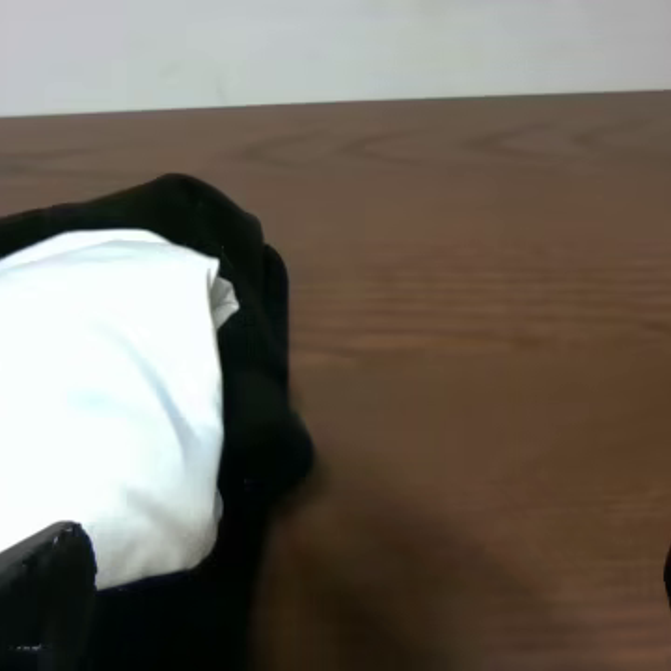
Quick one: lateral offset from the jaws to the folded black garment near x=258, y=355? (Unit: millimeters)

43 to the left

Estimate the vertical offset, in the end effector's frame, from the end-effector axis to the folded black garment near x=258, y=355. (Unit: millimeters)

40 down

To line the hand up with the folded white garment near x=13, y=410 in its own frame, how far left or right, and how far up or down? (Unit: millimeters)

101 to the left, then 22 down

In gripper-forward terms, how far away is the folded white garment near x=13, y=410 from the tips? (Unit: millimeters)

73

